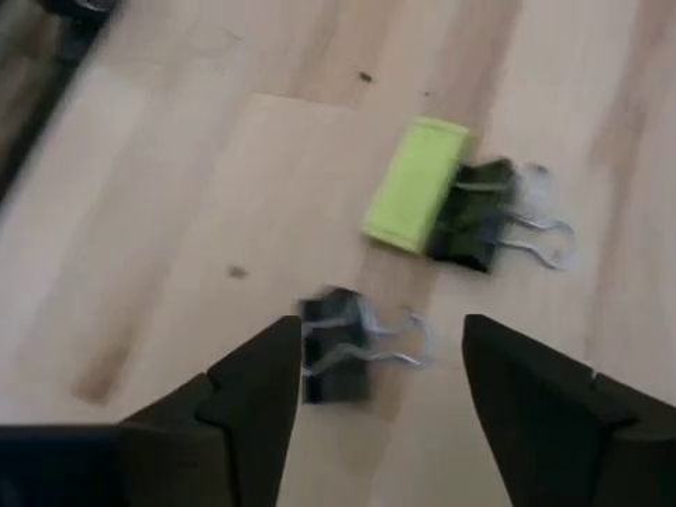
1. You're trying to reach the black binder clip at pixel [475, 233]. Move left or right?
right
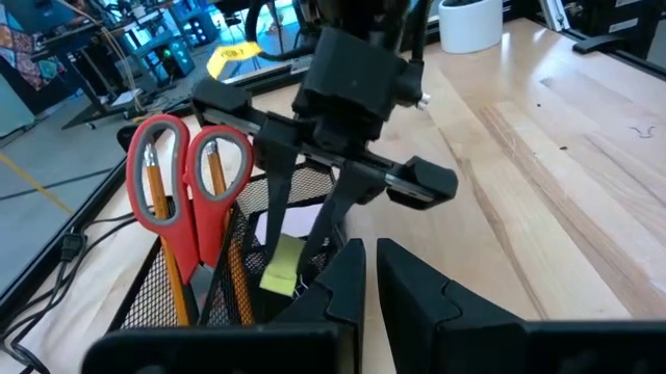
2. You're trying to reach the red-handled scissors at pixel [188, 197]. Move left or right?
left
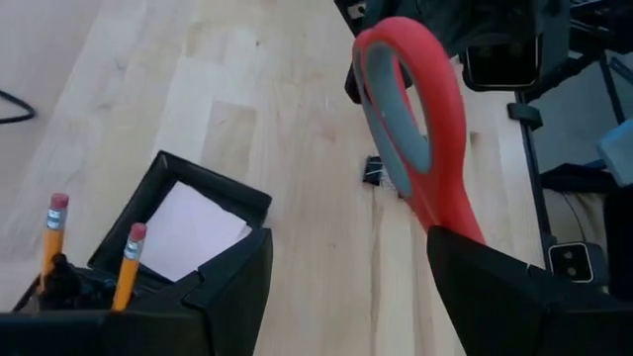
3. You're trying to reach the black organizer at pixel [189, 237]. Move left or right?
left
